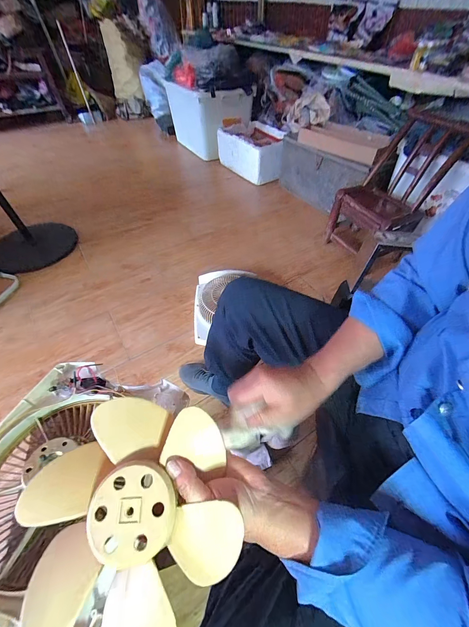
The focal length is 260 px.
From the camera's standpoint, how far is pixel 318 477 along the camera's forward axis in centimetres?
78.7

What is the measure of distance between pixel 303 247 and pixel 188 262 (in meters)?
0.681

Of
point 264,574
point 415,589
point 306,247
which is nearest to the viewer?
point 415,589

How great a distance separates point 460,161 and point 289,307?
4.293 feet

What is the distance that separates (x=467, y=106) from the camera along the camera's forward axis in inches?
54.10

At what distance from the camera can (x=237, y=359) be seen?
670mm

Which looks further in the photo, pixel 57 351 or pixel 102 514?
pixel 57 351

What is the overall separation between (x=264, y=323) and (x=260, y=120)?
2.359 meters

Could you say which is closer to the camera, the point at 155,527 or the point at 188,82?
the point at 155,527

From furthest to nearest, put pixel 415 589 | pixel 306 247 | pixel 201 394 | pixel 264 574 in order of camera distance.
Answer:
1. pixel 306 247
2. pixel 201 394
3. pixel 264 574
4. pixel 415 589

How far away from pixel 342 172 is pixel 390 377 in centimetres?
160.2

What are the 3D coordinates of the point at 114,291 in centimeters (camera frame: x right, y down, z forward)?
(-58.3, -10.9, 131.3)

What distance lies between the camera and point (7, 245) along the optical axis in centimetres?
155.6

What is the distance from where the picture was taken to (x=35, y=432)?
1.747 feet

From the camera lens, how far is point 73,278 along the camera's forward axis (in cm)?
137.3

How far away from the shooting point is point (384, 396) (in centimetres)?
38.4

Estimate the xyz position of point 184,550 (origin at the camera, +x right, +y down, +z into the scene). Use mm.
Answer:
(-50, 241, 272)

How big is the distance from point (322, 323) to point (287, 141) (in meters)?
1.756

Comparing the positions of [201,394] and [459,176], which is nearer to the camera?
[201,394]

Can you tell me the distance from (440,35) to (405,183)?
0.713 metres

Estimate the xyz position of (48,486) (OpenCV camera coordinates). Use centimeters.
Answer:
(-20.1, 18.8, 29.6)

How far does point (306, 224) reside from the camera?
167.0 centimetres

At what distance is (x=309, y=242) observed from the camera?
1.570 metres
